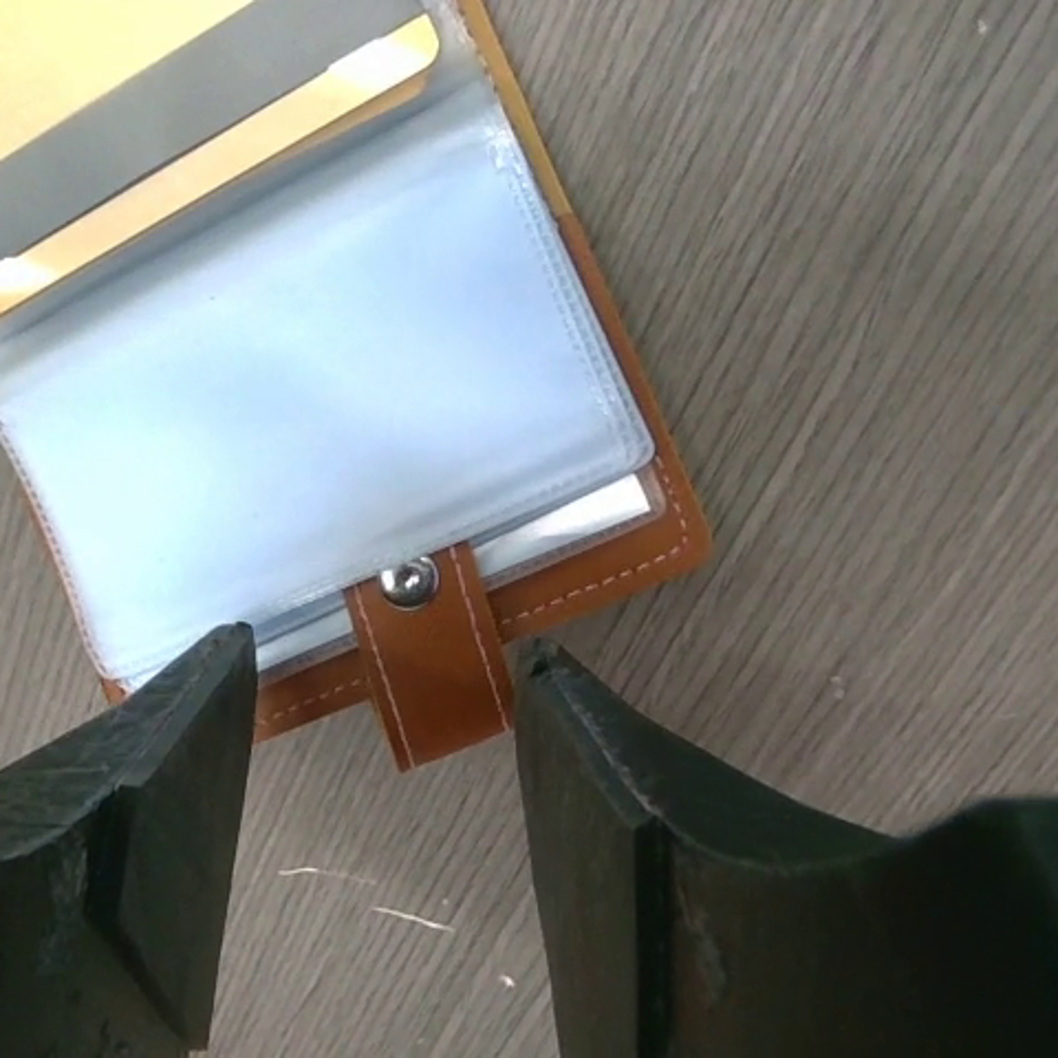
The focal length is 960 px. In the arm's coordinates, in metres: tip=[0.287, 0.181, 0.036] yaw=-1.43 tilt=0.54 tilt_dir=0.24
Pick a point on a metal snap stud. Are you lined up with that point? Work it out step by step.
Metal snap stud: pixel (406, 583)
Where the gripper would land: (379, 656)
Error right in the image ≈ 0.004 m
Error up in the image ≈ 0.012 m
Image right, in the arm's axes = (cos(yaw), sin(yaw)) = (cos(-1.43), sin(-1.43)) = (0.140, -0.990)
Image up, in the arm's axes = (-sin(yaw), cos(yaw)) = (0.990, 0.140)
Move = error right × image right + error up × image up = 0.004 × (0.140, -0.990) + 0.012 × (0.990, 0.140) = (0.012, -0.002) m
Goal = tip + move = (0.287, 0.181) + (0.012, -0.002) = (0.299, 0.179) m
Length of the move = √(0.012² + (-0.002)²) = 0.012 m
Lined up (within 0.02 m)? 0.012 < 0.02, so yes
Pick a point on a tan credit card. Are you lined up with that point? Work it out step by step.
Tan credit card: pixel (49, 120)
Where the gripper would land: (379, 656)
Error right in the image ≈ -0.049 m
Error up in the image ≈ 0.079 m
Image right, in the arm's axes = (cos(yaw), sin(yaw)) = (cos(-1.43), sin(-1.43)) = (0.140, -0.990)
Image up, in the arm's axes = (-sin(yaw), cos(yaw)) = (0.990, 0.140)
Move = error right × image right + error up × image up = -0.049 × (0.140, -0.990) + 0.079 × (0.990, 0.140) = (0.071, 0.060) m
Goal = tip + move = (0.287, 0.181) + (0.071, 0.060) = (0.358, 0.241) m
Length of the move = √(0.071² + 0.060²) = 0.093 m
Lined up (within 0.02 m)? 0.093 ≥ 0.02, so no
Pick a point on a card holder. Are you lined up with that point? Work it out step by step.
Card holder: pixel (289, 342)
Where the gripper would land: (379, 656)
Error right in the image ≈ -0.015 m
Error up in the image ≈ 0.047 m
Image right, in the arm's axes = (cos(yaw), sin(yaw)) = (cos(-1.43), sin(-1.43)) = (0.140, -0.990)
Image up, in the arm's axes = (-sin(yaw), cos(yaw)) = (0.990, 0.140)
Move = error right × image right + error up × image up = -0.015 × (0.140, -0.990) + 0.047 × (0.990, 0.140) = (0.044, 0.021) m
Goal = tip + move = (0.287, 0.181) + (0.044, 0.021) = (0.331, 0.202) m
Length of the move = √(0.044² + 0.021²) = 0.049 m
Lined up (within 0.02 m)? 0.049 ≥ 0.02, so no
